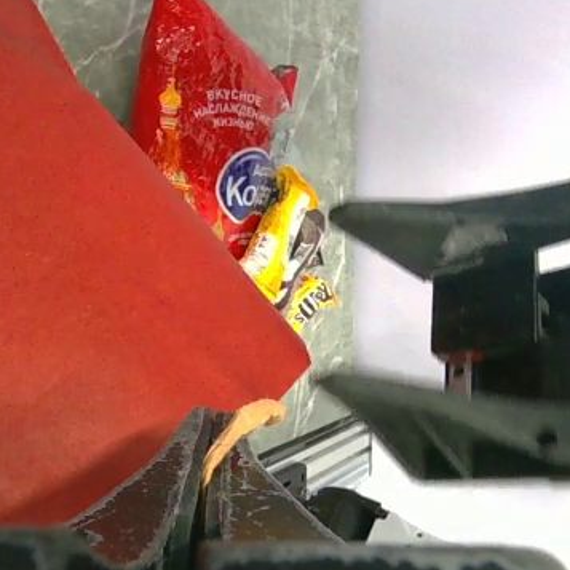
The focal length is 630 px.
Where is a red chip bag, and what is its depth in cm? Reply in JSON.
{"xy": [208, 104], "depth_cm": 45.9}
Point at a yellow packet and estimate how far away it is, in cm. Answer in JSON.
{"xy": [265, 259], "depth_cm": 55.3}
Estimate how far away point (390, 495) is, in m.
0.927
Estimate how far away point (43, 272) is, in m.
0.198
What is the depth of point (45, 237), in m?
0.204
